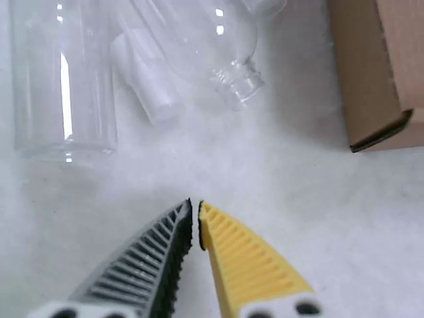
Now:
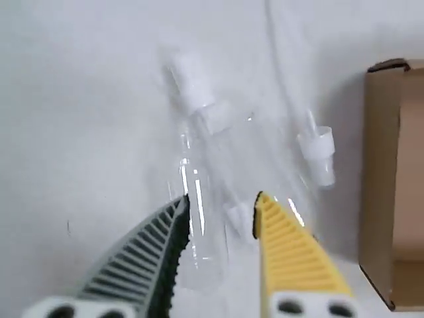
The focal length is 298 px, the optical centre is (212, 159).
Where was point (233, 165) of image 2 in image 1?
[153, 19]
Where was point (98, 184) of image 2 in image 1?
out of view
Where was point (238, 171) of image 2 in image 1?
[160, 25]
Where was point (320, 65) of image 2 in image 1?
out of view
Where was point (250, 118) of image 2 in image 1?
out of view
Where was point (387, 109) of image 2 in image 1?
out of view
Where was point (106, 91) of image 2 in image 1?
out of view
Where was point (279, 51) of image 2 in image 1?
out of view
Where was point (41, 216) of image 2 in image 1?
out of view
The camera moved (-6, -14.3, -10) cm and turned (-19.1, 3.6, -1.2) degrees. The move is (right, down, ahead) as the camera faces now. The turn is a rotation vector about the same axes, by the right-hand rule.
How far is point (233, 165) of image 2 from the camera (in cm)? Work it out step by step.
Match in image 1: (153, 19)
Lens distortion: small
With the camera's turn undone = (153, 19) rotated by (19.1, -3.6, 1.2) degrees = (119, -138)
Shift in y = -138 − 165 = -303 px
Pixels from centre = -138 − 159 = -297 px
Depth = (focal length × move down − pixels from centre × move ahead) ÷ shift = (298 × (-14.3) − (-297) × (-10)) ÷ (-303) = (-4261.4 − 2970) ÷ (-303) = -7231.4 ÷ (-303) = 23.9 cm
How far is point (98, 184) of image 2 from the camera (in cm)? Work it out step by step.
Match in image 1: out of view, so can't triangulate
Depth by eye ≈ 24.9 cm
